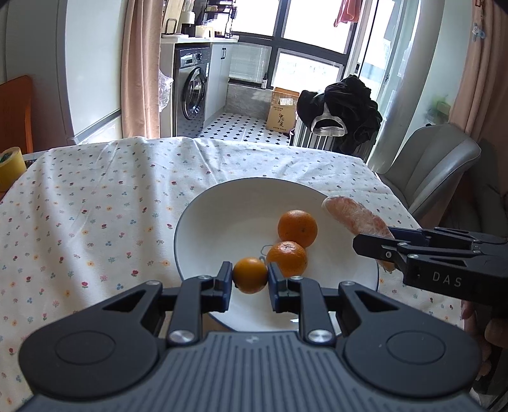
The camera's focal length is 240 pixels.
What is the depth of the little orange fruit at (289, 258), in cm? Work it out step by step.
Real size ≈ 3.8 cm
Edge pixels: (273, 245), (304, 270)
Apparent size = √((304 - 273)² + (270 - 245)²) = 40 px
Distance from the camera = focal length · real size / apparent size = 240 · 3.8 / 40 = 22.8 cm
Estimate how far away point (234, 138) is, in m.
2.14
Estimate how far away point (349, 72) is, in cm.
207.9
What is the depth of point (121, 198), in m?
0.28
